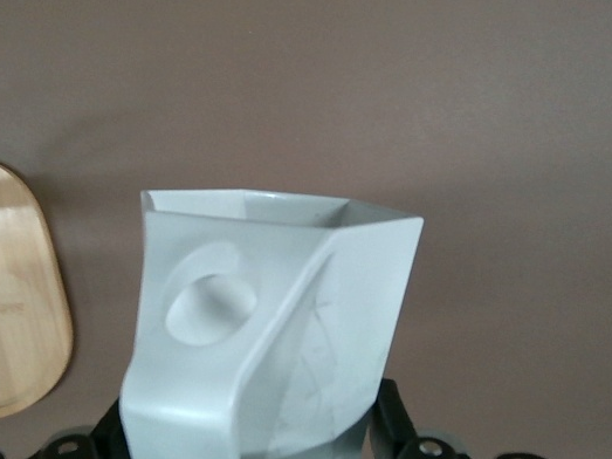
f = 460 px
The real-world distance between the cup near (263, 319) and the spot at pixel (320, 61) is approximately 348 millimeters.
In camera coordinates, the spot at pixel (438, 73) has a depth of 423 millimeters.
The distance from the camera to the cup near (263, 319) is 96 millimeters.
